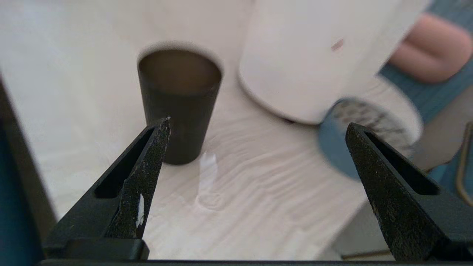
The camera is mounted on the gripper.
What's the cup's width? No need to be exact.

70 mm

Please estimate the real-world length of the cup, taking its longest visible dimension. No need to be exact.

125 mm or so.

How far away from the viewer does the cup sit? No need to be exact.

Around 212 mm.

